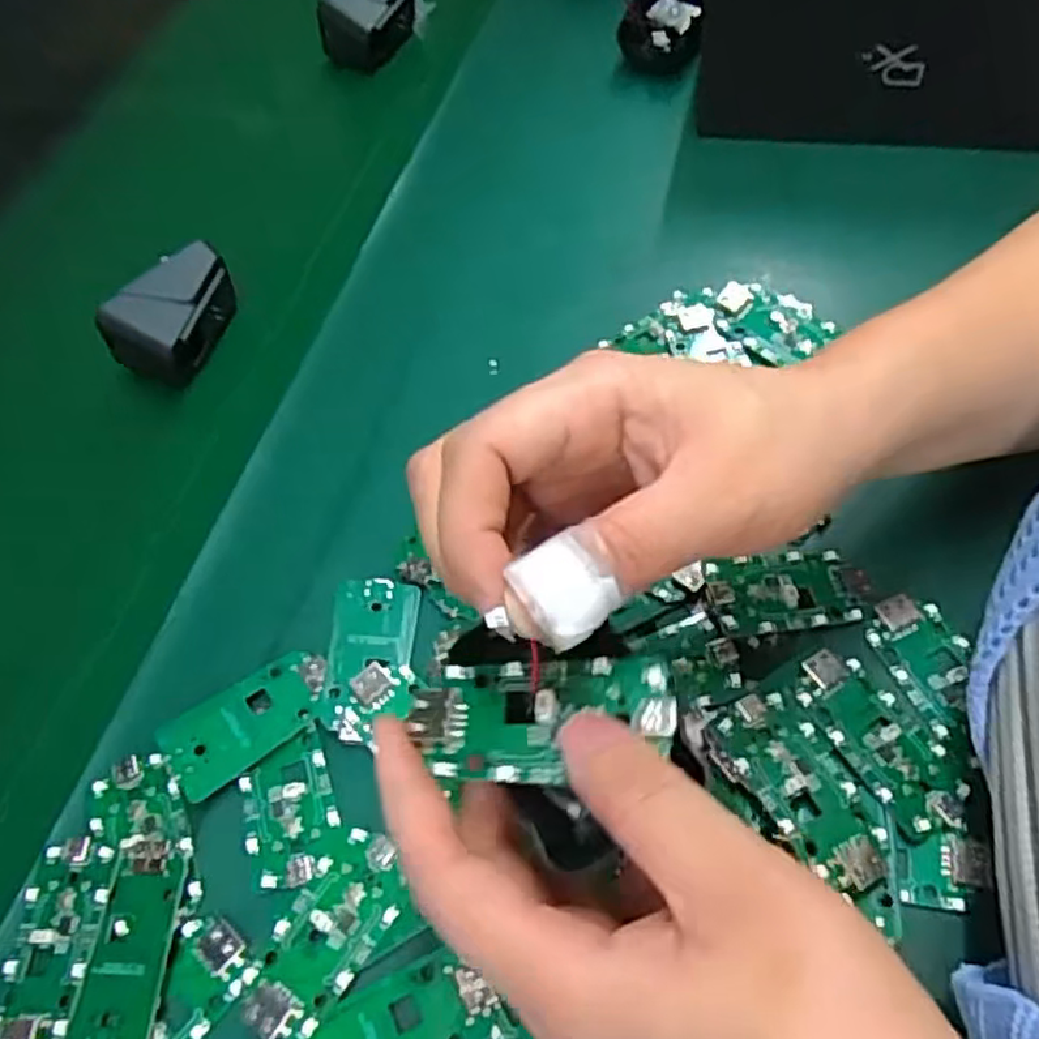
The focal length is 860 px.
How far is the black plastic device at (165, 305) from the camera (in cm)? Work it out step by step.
Endpoints: (115, 360), (230, 274)
Real size ≈ 7.1 cm
Size in the image = √((230 − 115)² + (360 − 274)²) = 144 px
Depth = focal length × real size ÷ size in the image = 860 × 7.1 ÷ 144 = 42.4 cm
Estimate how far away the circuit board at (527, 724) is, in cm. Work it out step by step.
Endpoints: (410, 730), (679, 718)
Real size ≈ 6.6 cm
Size in the image = √((679 − 410)² + (730 − 718)²) = 269 px
Depth = focal length × real size ÷ size in the image = 860 × 6.6 ÷ 269 = 21.1 cm
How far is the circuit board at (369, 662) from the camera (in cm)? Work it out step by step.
Endpoints: (387, 577), (360, 746)
Real size ≈ 6.4 cm
Size in the image = √((387 − 360)² + (746 − 577)²) = 171 px
Depth = focal length × real size ÷ size in the image = 860 × 6.4 ÷ 171 = 32.2 cm
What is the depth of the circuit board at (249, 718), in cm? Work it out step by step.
Endpoints: (171, 770), (323, 668)
Real size ≈ 6.7 cm
Size in the image = √((323 − 171)² + (770 − 668)²) = 183 px
Depth = focal length × real size ÷ size in the image = 860 × 6.7 ÷ 183 = 31.5 cm
